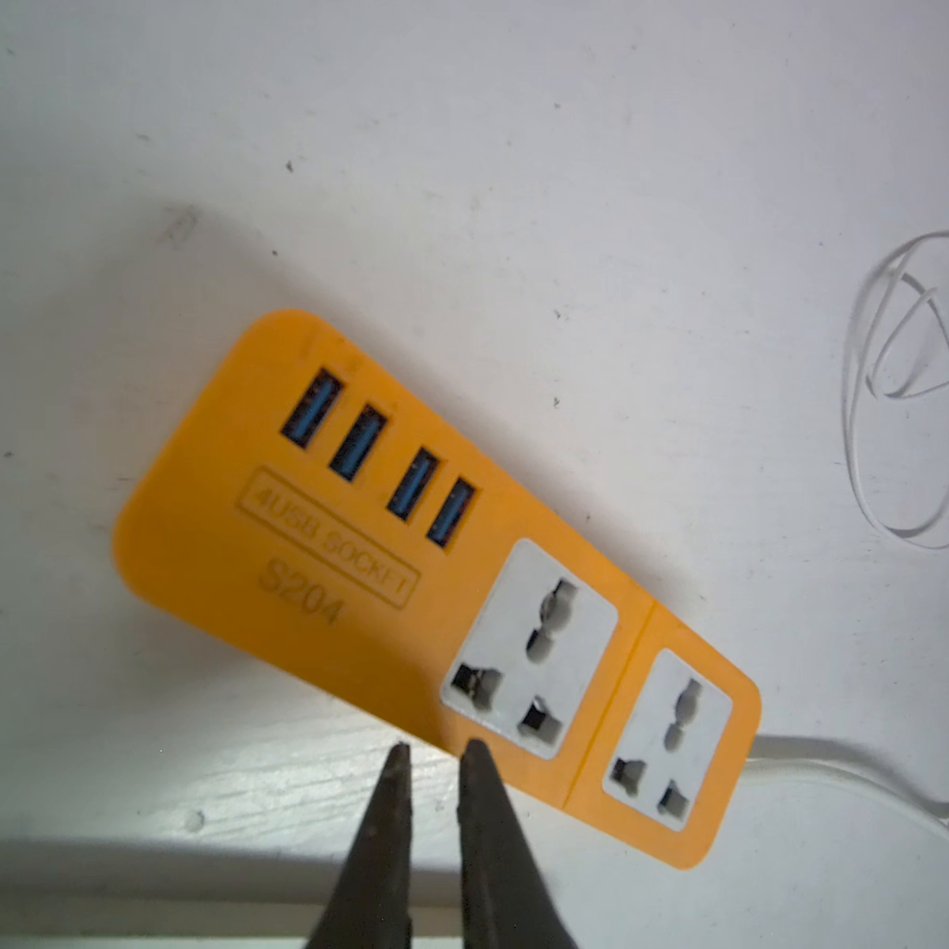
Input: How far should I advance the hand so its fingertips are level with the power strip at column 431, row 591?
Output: 18 mm
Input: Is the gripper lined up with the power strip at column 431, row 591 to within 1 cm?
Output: no
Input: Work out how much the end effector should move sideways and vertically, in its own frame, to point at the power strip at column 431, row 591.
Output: left 3 mm, up 23 mm
